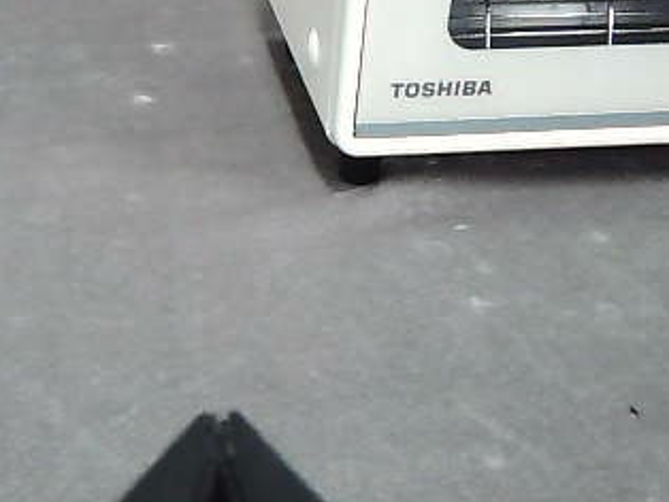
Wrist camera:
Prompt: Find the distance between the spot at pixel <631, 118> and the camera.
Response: 42.5 cm

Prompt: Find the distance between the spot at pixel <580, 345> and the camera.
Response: 34.8 cm

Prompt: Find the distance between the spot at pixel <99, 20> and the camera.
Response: 57.7 cm

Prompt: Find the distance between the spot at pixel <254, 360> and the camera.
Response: 32.5 cm

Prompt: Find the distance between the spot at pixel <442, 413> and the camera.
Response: 31.2 cm

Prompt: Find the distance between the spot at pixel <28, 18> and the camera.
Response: 56.9 cm

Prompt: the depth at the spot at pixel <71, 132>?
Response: 45.2 cm

